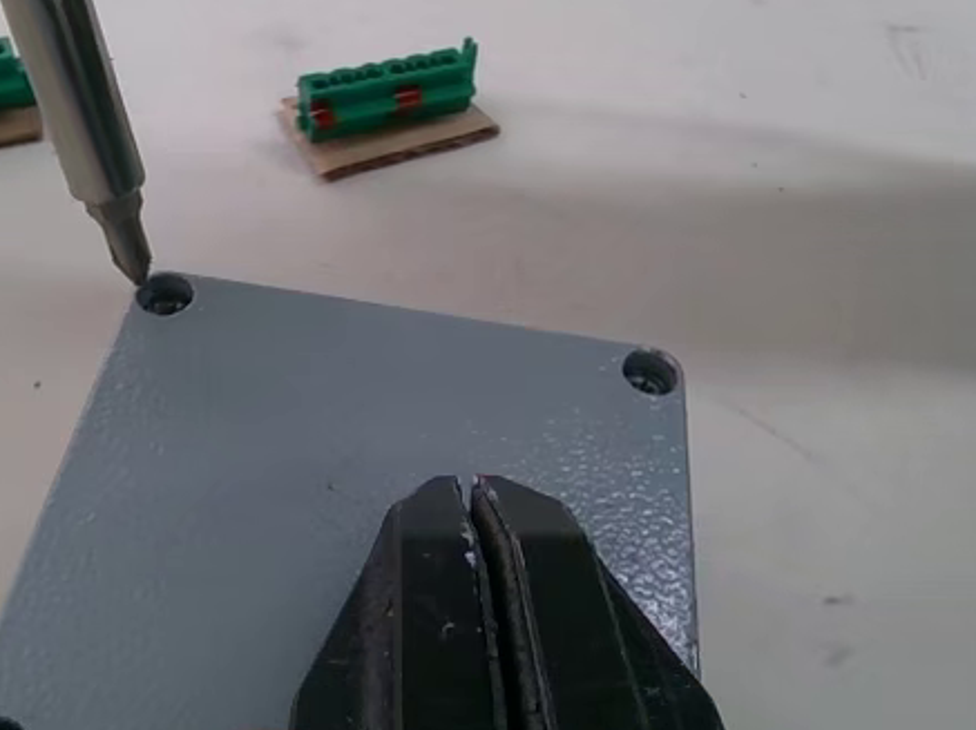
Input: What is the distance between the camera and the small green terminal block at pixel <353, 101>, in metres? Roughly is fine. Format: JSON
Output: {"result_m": 0.22}
